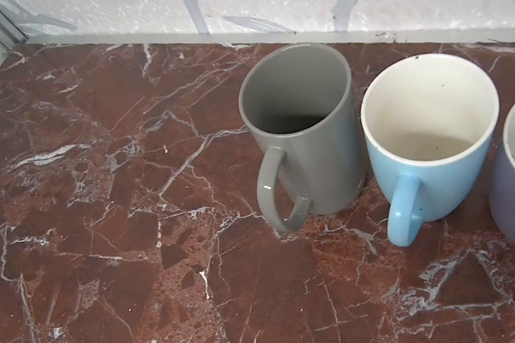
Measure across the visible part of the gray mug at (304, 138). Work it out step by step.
Actual span: about 12.9 cm
Edge pixels: (286, 46), (319, 213)
Apparent span = sqrt((319 - 286)^2 + (213 - 46)^2) = 170 px
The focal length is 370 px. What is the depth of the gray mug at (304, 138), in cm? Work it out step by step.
Depth = focal length * actual span / apparent span = 370 * 12.9 / 170 = 28.1 cm
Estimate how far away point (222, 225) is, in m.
0.36
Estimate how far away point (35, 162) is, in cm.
47.4
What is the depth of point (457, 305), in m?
0.28
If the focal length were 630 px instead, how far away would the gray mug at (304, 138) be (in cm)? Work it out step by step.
Depth = focal length * actual span / apparent span = 630 * 12.9 / 170 = 47.8 cm
